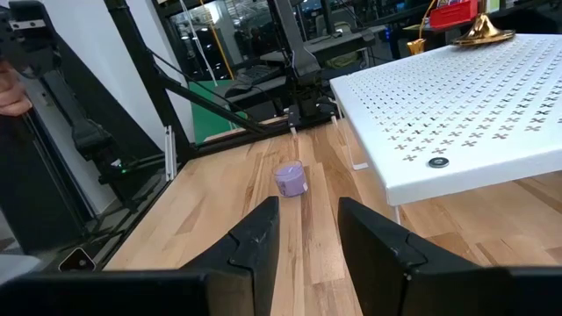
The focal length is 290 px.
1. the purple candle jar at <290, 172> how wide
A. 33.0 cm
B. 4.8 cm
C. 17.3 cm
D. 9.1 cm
B
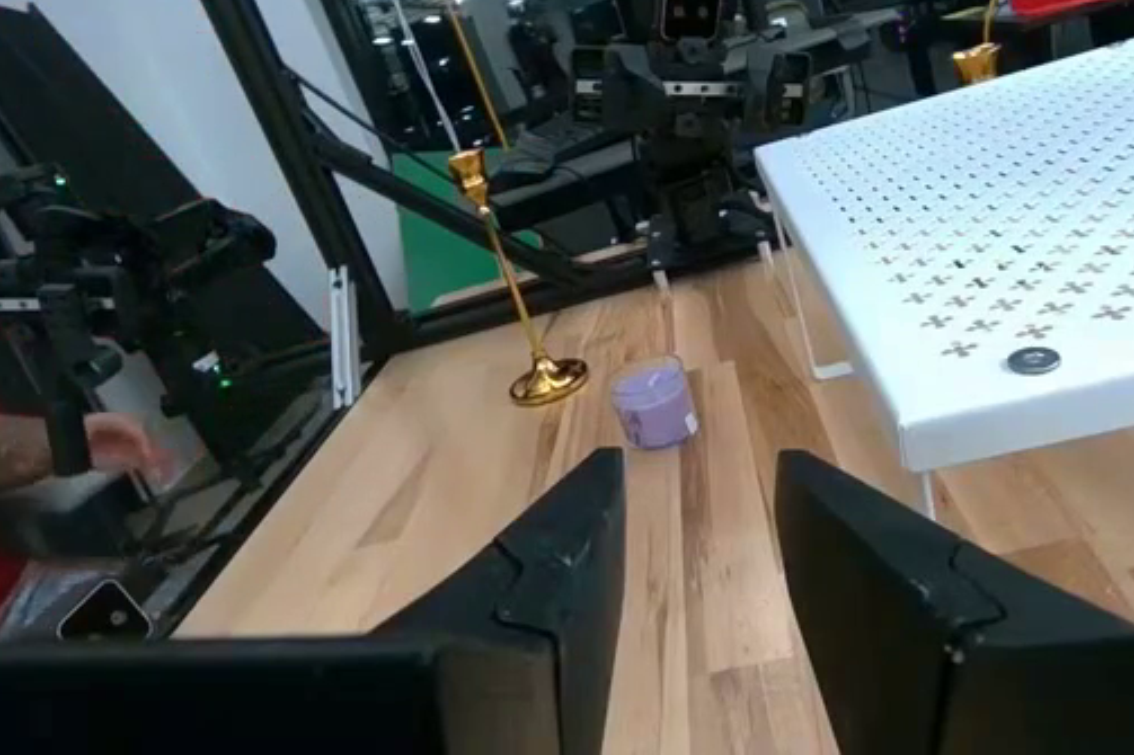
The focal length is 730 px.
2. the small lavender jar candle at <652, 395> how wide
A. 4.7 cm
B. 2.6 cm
A
